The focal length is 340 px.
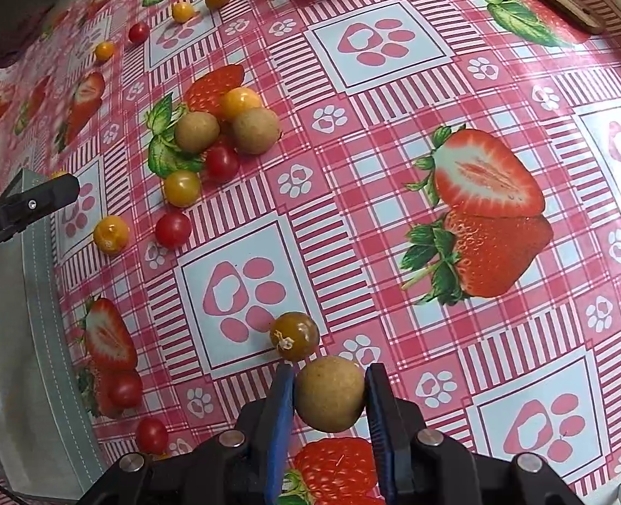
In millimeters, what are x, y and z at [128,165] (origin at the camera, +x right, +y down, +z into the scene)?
(-134, -67, 216)

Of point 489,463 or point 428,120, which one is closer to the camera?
point 489,463

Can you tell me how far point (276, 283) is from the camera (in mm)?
171

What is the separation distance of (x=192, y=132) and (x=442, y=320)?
0.547ft

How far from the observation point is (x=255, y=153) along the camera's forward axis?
0.584ft

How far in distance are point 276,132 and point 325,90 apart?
1.66 inches

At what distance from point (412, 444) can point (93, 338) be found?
23.0cm

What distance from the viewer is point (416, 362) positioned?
146 mm

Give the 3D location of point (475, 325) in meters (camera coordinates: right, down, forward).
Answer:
(0.077, 0.033, 0.141)

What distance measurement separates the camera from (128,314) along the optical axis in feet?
0.64

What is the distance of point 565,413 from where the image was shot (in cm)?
11.8

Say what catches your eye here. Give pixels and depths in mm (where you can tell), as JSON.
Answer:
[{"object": "tan longan", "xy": [329, 394], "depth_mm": 103}, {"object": "tray", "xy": [37, 354]}, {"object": "olive-yellow tomato", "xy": [295, 335], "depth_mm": 145}]

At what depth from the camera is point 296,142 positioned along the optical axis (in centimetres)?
18.0

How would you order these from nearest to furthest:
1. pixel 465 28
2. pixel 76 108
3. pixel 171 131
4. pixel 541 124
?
pixel 541 124
pixel 465 28
pixel 171 131
pixel 76 108

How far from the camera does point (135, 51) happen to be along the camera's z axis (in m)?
0.25

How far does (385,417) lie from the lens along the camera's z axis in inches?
3.11

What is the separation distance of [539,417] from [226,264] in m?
0.18

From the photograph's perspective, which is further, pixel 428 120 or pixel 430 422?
pixel 428 120
